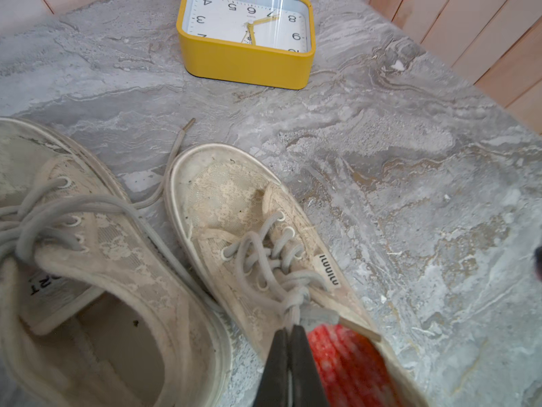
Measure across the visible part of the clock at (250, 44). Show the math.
True span ≈ 13.7 cm
Endpoints: (180, 44), (315, 44)
Span in pixels = 315 − 180 = 135 px
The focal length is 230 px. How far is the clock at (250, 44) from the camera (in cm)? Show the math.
Depth = focal length × true span ÷ span in pixels = 230 × 13.7 ÷ 135 = 23.3 cm
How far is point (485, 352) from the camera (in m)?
0.212
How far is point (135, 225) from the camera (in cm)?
15.7
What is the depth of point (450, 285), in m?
0.228
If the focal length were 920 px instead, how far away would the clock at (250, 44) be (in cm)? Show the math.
Depth = focal length × true span ÷ span in pixels = 920 × 13.7 ÷ 135 = 93.4 cm
